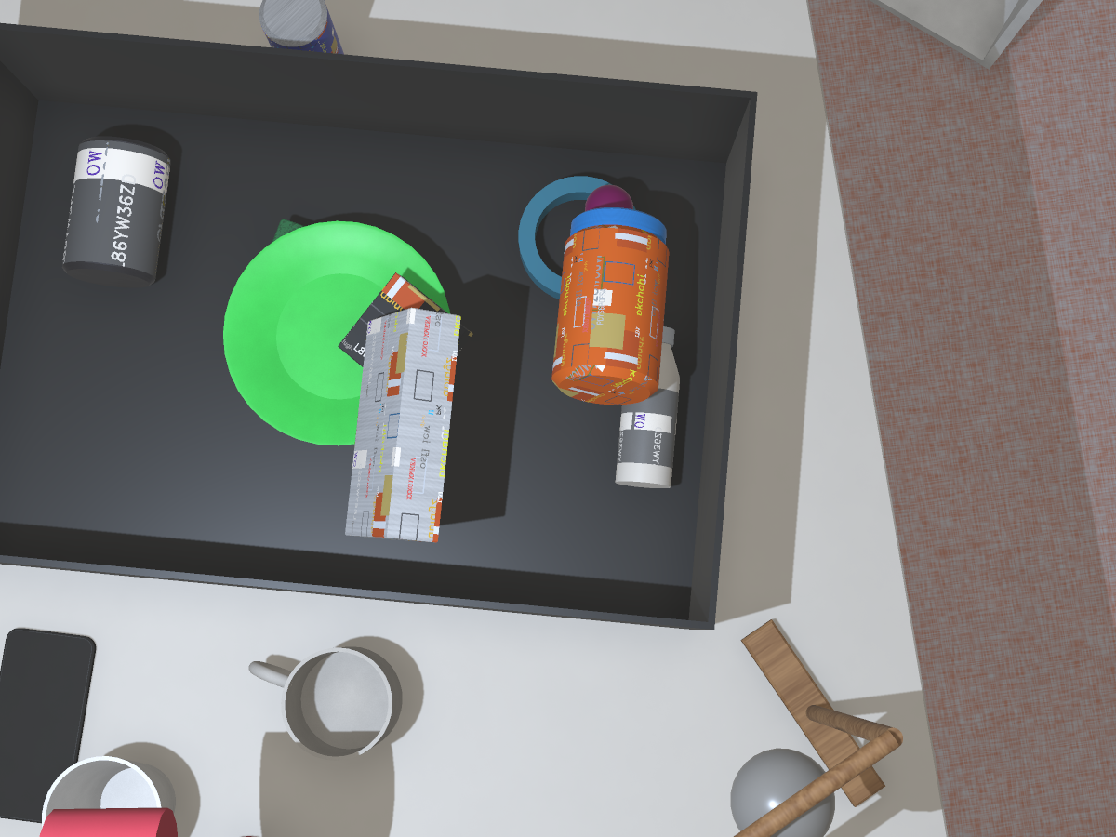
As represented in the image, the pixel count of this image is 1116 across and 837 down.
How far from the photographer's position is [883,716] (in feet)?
4.226

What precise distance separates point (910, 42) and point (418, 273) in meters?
1.121

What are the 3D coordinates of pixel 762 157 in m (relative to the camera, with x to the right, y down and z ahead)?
(0.174, -0.223, 1.350)

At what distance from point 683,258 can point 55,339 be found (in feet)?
1.743

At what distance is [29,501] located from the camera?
1.307 m

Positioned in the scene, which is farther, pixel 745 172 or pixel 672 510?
pixel 672 510

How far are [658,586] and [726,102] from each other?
393 millimetres

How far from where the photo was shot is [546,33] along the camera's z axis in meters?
1.364

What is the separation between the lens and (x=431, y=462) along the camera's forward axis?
3.753 ft

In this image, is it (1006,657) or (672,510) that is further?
(1006,657)

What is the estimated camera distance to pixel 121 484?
1309 millimetres

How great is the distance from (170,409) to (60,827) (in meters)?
0.514

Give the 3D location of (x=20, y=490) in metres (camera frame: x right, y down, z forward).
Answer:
(-0.444, 0.060, 1.308)

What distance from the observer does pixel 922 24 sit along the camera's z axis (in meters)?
2.139

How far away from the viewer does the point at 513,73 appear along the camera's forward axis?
46.57 inches

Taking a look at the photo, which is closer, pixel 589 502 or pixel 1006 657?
pixel 589 502

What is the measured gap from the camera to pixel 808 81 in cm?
135.9

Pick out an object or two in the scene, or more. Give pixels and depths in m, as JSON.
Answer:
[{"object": "box", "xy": [403, 426], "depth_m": 1.136}, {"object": "phone", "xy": [40, 714], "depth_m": 1.279}]
